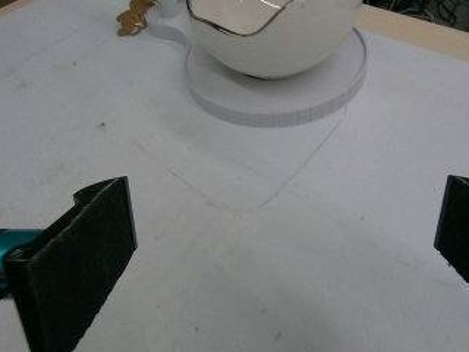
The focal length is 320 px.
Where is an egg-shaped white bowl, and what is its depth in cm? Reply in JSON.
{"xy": [268, 38], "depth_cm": 20.9}
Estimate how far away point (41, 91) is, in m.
0.317
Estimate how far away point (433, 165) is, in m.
0.221
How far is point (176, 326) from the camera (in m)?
0.176
